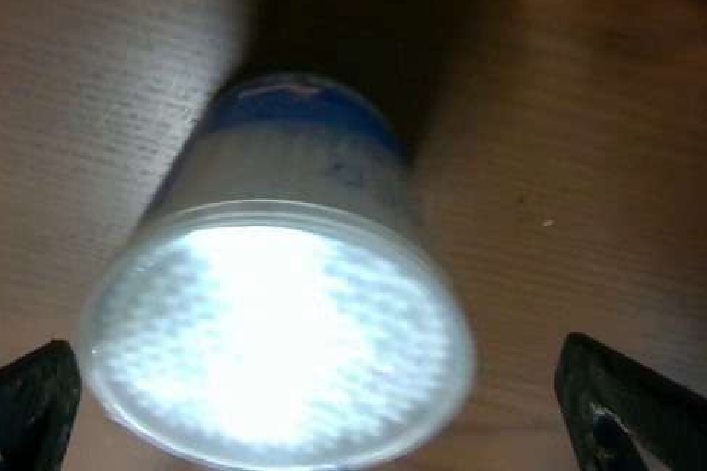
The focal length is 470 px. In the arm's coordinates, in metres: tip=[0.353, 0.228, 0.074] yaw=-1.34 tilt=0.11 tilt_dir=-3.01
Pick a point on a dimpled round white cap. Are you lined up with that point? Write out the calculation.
Dimpled round white cap: pixel (276, 355)
Spot straight below the gripper: (308, 378)
Offset right in the image ~ -0.006 m
Offset up in the image ~ 0.006 m
Image right, in the arm's axes = (cos(yaw), sin(yaw)) = (cos(-1.34), sin(-1.34)) = (0.229, -0.973)
Image up, in the arm's axes = (-sin(yaw), cos(yaw)) = (0.973, 0.229)
Move = offset right * image right + offset up * image up = -0.006 * (0.229, -0.973) + 0.006 * (0.973, 0.229) = (0.004, 0.007) m
New position = tip + move = (0.353, 0.228) + (0.004, 0.007) = (0.357, 0.235) m
Length of the move = sqrt(0.004**2 + 0.007**2) = 0.008 m
Lined up (within 0.02 m)? 0.008 < 0.02, so yes
